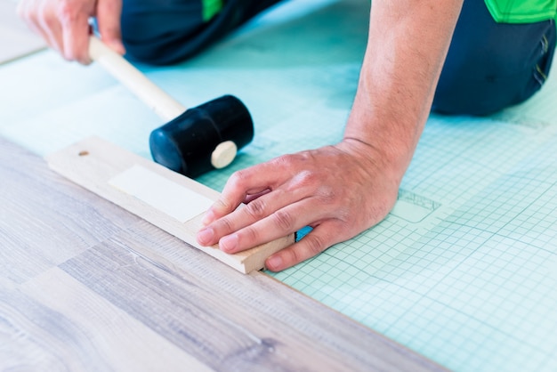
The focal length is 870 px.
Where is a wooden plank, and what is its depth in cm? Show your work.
Pixel: (118, 162)
Edges: (63, 149), (268, 256)
Size in pixels = sqrt((268 - 63)**2 + (256 - 149)**2) = 231 px
Actual size ~ 23.6 cm
Depth = focal length * actual size / size in pixels = 870 * 23.6 / 231 = 88.9 cm
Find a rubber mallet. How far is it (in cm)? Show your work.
Pixel: (183, 125)
Edges: (89, 52), (235, 156)
Size in pixels = sqrt((235 - 89)**2 + (156 - 52)**2) = 179 px
Actual size ~ 18.9 cm
Depth = focal length * actual size / size in pixels = 870 * 18.9 / 179 = 91.9 cm
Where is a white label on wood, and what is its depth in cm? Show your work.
Pixel: (161, 193)
Edges: (116, 175), (205, 211)
Size in pixels = sqrt((205 - 116)**2 + (211 - 175)**2) = 96 px
Actual size ~ 9.4 cm
Depth = focal length * actual size / size in pixels = 870 * 9.4 / 96 = 85.2 cm
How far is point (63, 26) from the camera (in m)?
1.056
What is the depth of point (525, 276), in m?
0.752
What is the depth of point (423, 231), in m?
0.822
